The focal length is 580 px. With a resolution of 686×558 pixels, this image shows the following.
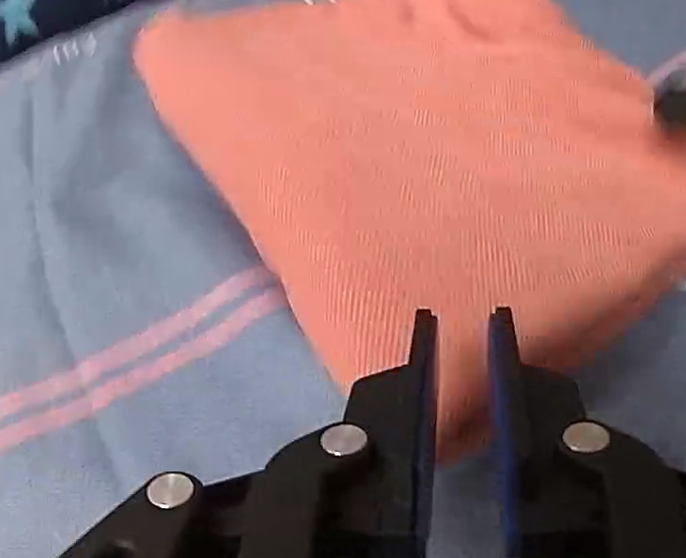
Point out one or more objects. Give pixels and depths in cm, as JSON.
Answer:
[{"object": "folded salmon-pink knit garment", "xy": [438, 142], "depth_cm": 20.6}, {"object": "blue striped blanket", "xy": [6, 246], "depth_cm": 25.3}, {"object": "navy star-print garment", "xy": [15, 20], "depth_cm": 40.7}]

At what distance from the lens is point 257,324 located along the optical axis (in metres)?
0.21

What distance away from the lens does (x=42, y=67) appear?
36.5 cm

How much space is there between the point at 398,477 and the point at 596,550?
3.0 cm

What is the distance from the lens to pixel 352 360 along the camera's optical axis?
16.0 centimetres

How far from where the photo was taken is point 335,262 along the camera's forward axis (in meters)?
0.18

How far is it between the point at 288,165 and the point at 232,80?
0.236 ft

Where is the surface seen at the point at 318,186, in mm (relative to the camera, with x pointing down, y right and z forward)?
(-31, -9, 196)

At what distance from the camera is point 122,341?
21.0 centimetres

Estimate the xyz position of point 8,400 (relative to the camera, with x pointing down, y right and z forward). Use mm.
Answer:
(53, -137, 202)

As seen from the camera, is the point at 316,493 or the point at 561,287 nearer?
the point at 316,493

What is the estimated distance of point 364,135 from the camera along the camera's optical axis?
0.21 m

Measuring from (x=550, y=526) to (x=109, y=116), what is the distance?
313 millimetres

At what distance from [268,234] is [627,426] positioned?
133 mm

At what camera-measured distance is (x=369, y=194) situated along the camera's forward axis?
0.626ft

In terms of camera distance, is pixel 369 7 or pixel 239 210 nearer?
pixel 239 210

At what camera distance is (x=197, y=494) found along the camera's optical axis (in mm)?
78
